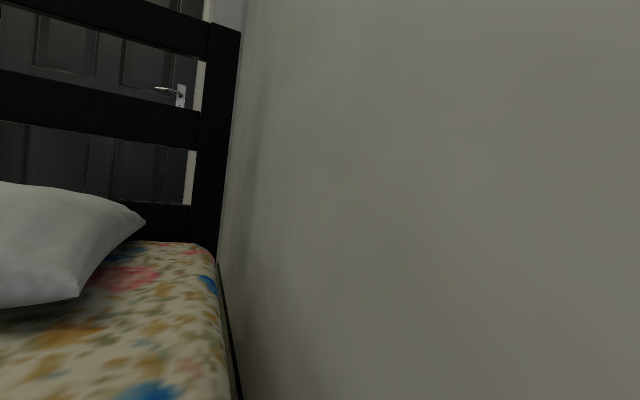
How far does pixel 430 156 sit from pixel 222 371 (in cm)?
26.3

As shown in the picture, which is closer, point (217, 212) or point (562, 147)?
point (562, 147)

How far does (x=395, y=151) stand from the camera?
21.4cm

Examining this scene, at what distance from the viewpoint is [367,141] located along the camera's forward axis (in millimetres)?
252

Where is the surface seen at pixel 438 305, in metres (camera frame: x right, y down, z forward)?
(0.073, 0.065, 0.163)

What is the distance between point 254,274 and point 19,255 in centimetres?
44.8

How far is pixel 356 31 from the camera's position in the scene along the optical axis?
29.4 centimetres

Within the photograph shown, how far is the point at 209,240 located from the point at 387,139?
60.1 cm

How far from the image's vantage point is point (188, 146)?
0.660 m

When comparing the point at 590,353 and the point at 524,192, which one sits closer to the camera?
the point at 590,353

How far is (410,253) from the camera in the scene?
0.617ft

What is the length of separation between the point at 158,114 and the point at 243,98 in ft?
2.279

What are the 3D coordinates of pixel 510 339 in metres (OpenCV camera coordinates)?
(0.090, 0.066, 0.125)

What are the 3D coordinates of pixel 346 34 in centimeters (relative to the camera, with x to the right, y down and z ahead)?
(3.2, -19.8, 31.7)

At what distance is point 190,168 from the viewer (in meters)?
1.492

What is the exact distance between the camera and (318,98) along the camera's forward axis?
379 mm

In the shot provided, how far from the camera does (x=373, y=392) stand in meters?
0.209

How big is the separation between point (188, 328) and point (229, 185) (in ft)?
4.139

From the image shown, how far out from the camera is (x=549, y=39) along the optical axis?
4.82 inches

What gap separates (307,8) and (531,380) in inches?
22.08

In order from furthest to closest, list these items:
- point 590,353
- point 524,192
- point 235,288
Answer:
point 235,288
point 524,192
point 590,353

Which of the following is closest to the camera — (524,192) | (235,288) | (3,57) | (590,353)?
(590,353)

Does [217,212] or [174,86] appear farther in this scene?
[174,86]
